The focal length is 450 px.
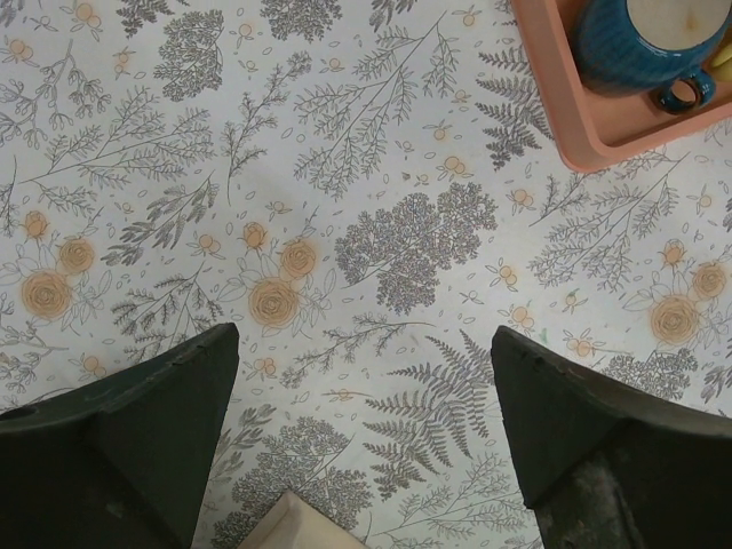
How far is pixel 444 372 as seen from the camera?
363mm

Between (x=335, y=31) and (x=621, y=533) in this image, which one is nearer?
(x=621, y=533)

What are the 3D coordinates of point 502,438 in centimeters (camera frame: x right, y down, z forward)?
(11.2, 13.3, 36.9)

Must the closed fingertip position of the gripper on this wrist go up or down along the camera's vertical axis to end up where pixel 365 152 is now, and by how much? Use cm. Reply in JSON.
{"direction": "up", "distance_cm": 11.7}

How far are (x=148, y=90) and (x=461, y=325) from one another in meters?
0.305

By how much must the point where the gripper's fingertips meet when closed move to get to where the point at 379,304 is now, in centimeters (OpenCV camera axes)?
(1.1, 0.2, 20.8)

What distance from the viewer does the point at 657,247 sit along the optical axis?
356mm

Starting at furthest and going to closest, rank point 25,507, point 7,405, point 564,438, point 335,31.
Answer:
point 7,405 > point 335,31 > point 564,438 > point 25,507

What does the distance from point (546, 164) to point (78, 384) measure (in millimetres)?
416

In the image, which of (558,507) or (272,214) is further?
(272,214)

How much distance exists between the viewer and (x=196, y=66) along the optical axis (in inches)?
13.32

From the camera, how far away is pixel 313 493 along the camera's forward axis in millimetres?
372

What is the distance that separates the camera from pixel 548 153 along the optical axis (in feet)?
1.141

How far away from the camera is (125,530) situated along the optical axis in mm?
82

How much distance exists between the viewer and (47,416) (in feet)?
0.236

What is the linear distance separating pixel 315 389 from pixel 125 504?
0.938 feet

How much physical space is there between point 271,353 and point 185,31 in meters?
0.257

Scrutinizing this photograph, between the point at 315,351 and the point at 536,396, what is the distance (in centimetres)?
26.7

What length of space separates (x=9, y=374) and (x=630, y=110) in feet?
1.737

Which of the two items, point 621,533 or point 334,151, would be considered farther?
point 334,151

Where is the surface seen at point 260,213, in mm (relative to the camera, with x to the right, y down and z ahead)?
(-84, -51, 349)

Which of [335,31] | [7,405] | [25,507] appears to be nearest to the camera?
[25,507]

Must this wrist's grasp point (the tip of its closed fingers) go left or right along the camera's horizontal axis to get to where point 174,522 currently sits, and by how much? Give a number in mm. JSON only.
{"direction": "left", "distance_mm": 43}

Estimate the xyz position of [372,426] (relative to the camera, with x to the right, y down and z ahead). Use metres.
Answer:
(0.004, 0.121, 0.367)

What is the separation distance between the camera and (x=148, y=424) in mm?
90

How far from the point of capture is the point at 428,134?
0.345m

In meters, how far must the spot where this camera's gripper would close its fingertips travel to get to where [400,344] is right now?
0.216
